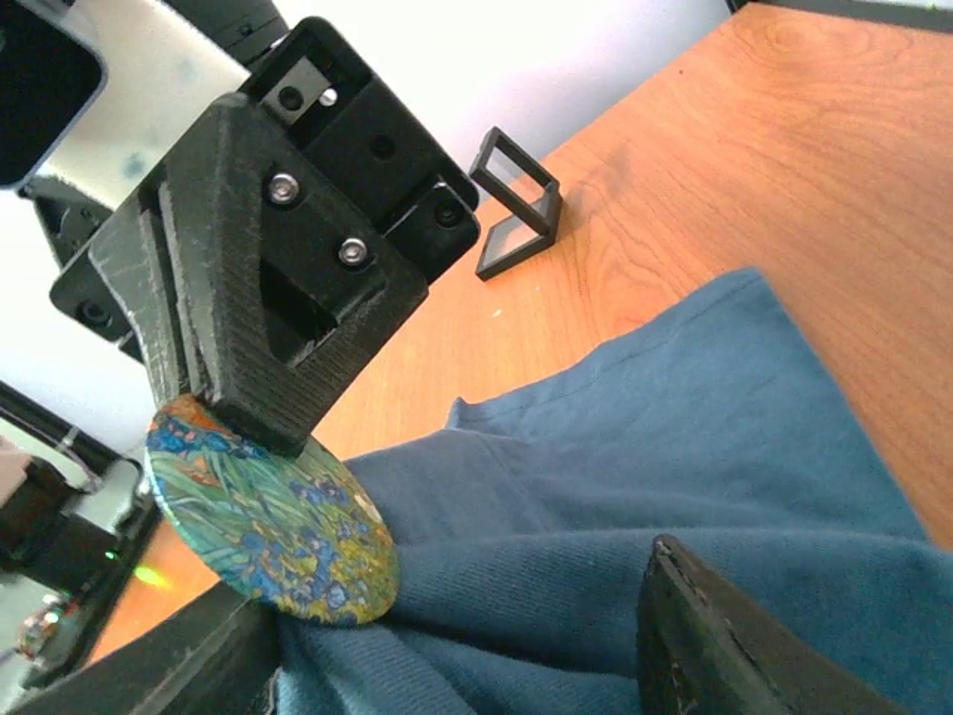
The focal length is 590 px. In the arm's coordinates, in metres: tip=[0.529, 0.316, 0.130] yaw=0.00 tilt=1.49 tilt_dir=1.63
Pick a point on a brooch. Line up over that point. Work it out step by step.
Brooch: at (276, 522)
Spot straight below the gripper: below the image
Error right in the image ≈ -0.011 m
Error up in the image ≈ -0.011 m (as if seen from straight overhead; perspective puts the point's pixel above the landing spot)
Image right, in the arm's axes = (cos(yaw), sin(yaw)) = (cos(0.00), sin(0.00)) = (1.000, 0.000)
Image up, in the arm's axes = (-sin(yaw), cos(yaw)) = (0.000, 1.000)
Move = error right × image right + error up × image up = -0.011 × (1.000, 0.000) + (-0.011) × (0.000, 1.000) = (-0.011, -0.011) m
Target = tip + move = (0.529, 0.316) + (-0.011, -0.011) = (0.518, 0.305) m
Distance to move = √((-0.011)² + (-0.011)²) = 0.016 m
Lined up already (within 0.02 m)? 0.016 < 0.02, so yes
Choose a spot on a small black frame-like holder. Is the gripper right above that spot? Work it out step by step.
Small black frame-like holder: at (518, 201)
Spot straight below the gripper: below the image
Error right in the image ≈ -0.012 m
Error up in the image ≈ 0.334 m
Image right, in the arm's axes = (cos(yaw), sin(yaw)) = (cos(0.00), sin(0.00)) = (1.000, 0.000)
Image up, in the arm's axes = (-sin(yaw), cos(yaw)) = (0.000, 1.000)
Move = error right × image right + error up × image up = -0.012 × (1.000, 0.000) + 0.334 × (0.000, 1.000) = (-0.012, 0.334) m
Target = tip + move = (0.529, 0.316) + (-0.012, 0.334) = (0.517, 0.650) m
Distance to move = √((-0.012)² + 0.334²) = 0.334 m
Lined up (within 0.02 m)? 0.334 ≥ 0.02, so no
